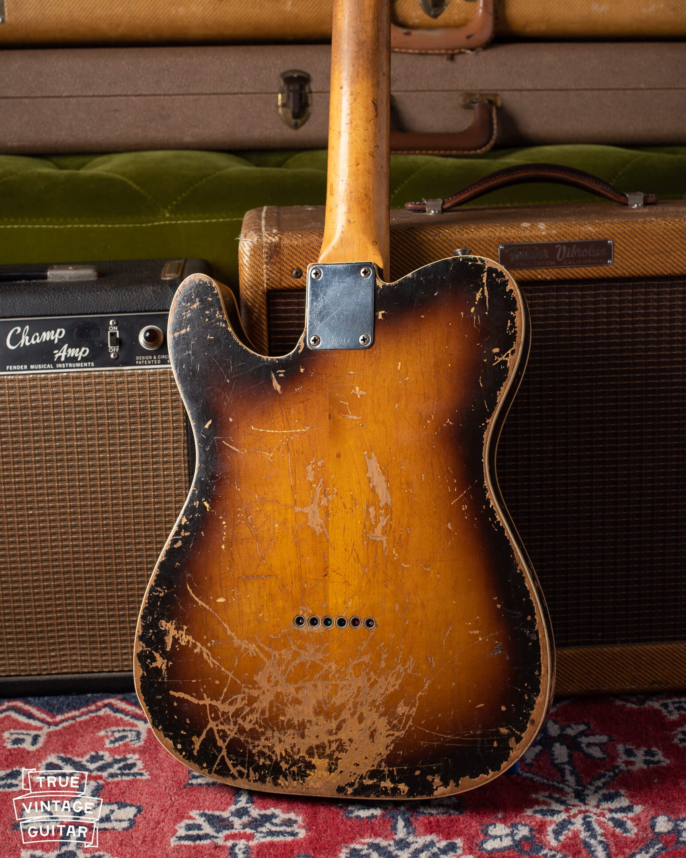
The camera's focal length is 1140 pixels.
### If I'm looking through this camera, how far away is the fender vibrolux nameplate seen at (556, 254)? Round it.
37in

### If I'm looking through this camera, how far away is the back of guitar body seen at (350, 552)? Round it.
33in

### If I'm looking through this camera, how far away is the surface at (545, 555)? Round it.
38in

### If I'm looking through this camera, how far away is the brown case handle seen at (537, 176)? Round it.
39in

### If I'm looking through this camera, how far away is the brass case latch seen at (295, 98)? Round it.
53in

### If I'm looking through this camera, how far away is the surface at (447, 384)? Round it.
33in

